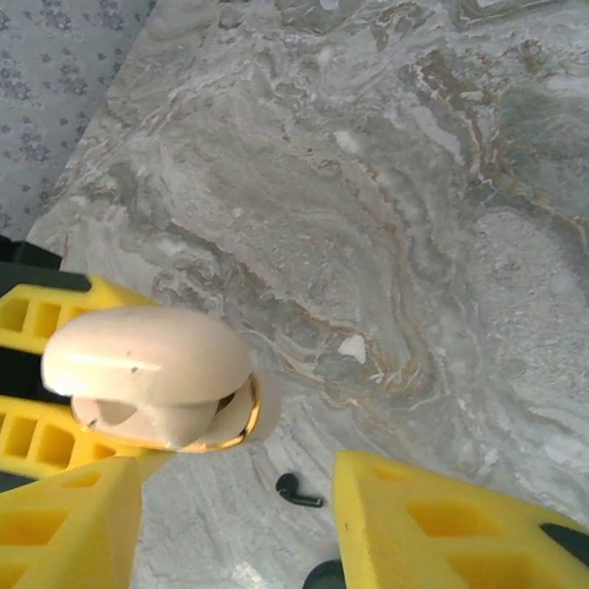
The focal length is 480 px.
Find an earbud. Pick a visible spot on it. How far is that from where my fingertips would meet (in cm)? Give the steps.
Where the fingertips would meet: at (236, 476), depth ~ 9.3 cm
Earbud: at (287, 484), depth ~ 32.0 cm
Forward = object depth - fingertip depth = 32.0 - 9.3 = 22.7 cm
Right of the fingertips ~ 3.7 cm
Down from the fingertips ~ 9.1 cm
Straight-line distance = sqrt(forward**2 + right**2 + down**2) = sqrt(22.7**2 + 3.7**2 + 9.1**2) = 24.7 cm
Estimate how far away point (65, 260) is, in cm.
59.4
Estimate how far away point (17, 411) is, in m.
0.137
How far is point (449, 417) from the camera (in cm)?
28.1
